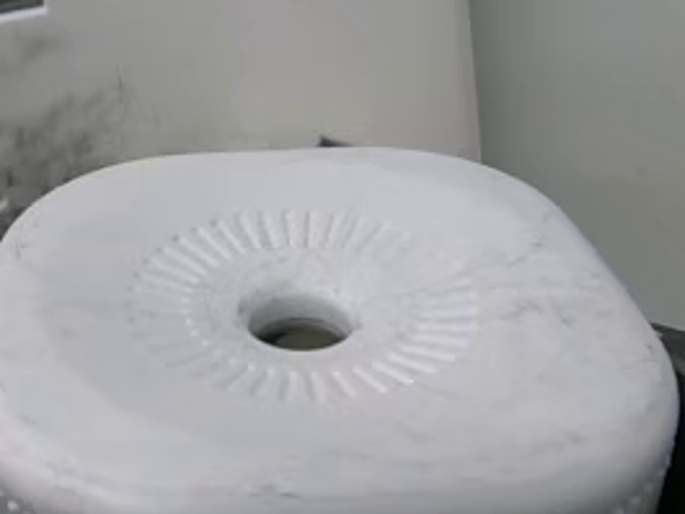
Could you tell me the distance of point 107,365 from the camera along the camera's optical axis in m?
0.074

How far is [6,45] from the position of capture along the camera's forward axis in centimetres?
13.0

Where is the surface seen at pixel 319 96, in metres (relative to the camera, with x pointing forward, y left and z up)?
(0.140, 0.003, 0.022)

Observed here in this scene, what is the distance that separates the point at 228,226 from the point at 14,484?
0.037 meters

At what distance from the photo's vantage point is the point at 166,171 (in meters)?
0.105

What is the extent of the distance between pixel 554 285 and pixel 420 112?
0.061m

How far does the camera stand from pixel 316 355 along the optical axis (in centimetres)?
8.0

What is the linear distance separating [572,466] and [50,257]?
1.87 inches

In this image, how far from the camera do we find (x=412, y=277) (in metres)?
0.091

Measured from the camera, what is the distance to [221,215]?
0.098 meters

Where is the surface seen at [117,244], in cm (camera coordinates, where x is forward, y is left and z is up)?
(9.2, 2.1, 0.1)

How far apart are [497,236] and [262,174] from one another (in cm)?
2.5

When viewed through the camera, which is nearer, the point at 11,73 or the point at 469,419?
the point at 469,419

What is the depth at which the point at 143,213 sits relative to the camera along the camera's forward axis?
9.7cm

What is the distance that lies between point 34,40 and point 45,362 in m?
0.070

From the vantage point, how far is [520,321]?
0.275 ft

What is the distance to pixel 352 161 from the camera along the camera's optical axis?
0.109 m

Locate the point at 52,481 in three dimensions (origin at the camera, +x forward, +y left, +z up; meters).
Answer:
(0.065, 0.019, -0.015)
